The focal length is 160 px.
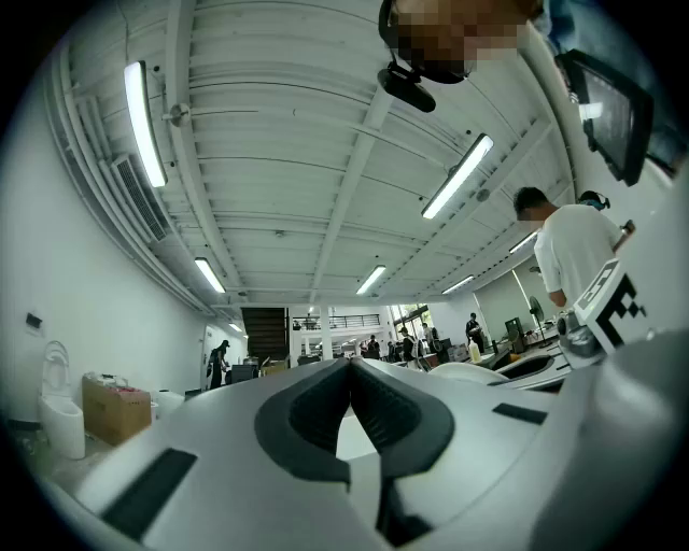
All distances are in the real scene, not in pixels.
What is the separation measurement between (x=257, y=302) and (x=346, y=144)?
399.8 cm

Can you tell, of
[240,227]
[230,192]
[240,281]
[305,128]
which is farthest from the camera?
[240,281]

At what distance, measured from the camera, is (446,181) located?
4.570ft

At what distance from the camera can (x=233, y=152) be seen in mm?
1153

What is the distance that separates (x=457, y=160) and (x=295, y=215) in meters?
2.15

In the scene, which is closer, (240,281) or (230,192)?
(230,192)

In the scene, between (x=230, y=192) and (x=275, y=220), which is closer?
(x=230, y=192)

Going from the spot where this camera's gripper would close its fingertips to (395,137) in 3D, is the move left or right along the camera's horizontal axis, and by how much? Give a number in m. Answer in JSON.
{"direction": "right", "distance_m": 0.481}

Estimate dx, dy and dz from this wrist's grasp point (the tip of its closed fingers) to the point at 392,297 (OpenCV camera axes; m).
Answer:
(1.439, 0.638, 4.792)

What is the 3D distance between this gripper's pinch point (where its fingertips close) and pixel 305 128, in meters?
1.75

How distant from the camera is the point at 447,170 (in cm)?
138.0

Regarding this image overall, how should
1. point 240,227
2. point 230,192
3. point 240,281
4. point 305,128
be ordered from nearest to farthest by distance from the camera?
1. point 305,128
2. point 230,192
3. point 240,227
4. point 240,281

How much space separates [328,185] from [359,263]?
1.81 meters

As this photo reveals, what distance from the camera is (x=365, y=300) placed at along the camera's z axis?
4.81m

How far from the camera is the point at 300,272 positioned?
332.8 cm

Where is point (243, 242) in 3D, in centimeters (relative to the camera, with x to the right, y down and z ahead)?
(-160.2, -51.6, 227.5)

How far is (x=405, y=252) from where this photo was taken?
312.9 cm

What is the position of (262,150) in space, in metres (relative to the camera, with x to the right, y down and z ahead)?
(-0.805, -1.208, 1.224)

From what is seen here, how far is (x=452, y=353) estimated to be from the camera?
4.91 meters

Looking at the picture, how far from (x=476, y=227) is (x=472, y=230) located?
0.351 ft

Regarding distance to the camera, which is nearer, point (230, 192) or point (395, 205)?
point (230, 192)

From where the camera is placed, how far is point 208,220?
5.278 feet

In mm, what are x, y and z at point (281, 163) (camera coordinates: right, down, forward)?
(-652, -1142, 1385)

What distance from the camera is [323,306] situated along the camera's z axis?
173.02 inches

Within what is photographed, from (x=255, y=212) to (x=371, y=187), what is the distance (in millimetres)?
1495

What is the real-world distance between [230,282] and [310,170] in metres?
3.05

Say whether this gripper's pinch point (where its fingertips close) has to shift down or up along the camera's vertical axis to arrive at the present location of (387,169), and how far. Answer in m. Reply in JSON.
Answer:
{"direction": "up", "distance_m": 1.239}
